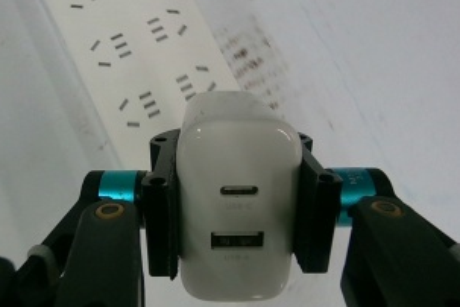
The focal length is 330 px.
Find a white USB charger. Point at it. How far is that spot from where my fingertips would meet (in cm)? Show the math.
Where the fingertips would meet: at (221, 177), depth ≈ 11.2 cm
White USB charger: at (237, 227), depth ≈ 9.2 cm
Ahead = object depth − fingertip depth = 9.2 − 11.2 = -2.0 cm
Right of the fingertips ≈ 0.3 cm
Down from the fingertips ≈ 1.3 cm
Straight-line distance = √(ahead² + right² + down²) = √((-2.0)² + 0.3² + 1.3²) = 2.4 cm
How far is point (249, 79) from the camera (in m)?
0.24
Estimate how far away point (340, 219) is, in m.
0.09
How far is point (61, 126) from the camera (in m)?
0.23
